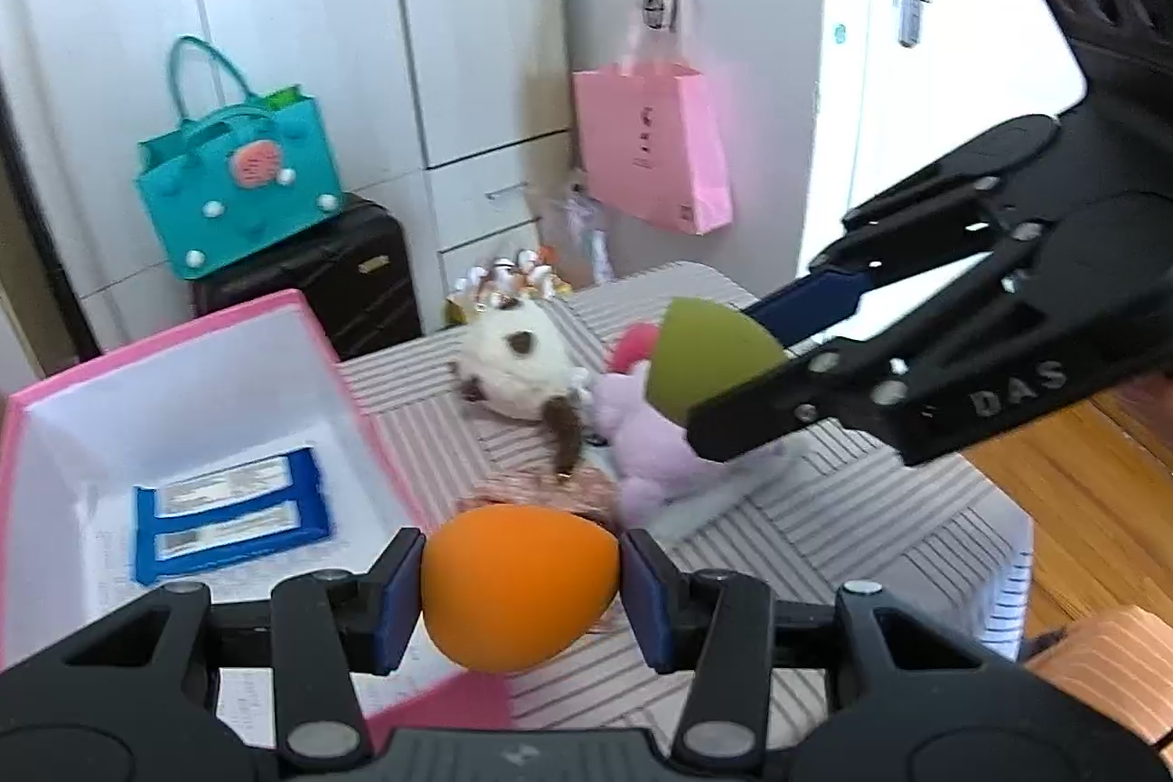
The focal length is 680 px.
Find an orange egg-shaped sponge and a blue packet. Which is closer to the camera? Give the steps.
Orange egg-shaped sponge: at (515, 582), depth ≈ 12.7 cm
Blue packet: at (239, 513), depth ≈ 36.7 cm
Compare the depths: 12.7 < 36.7
Closer: orange egg-shaped sponge
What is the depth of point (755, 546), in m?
0.35
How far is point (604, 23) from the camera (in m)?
1.10
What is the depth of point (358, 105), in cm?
107.1
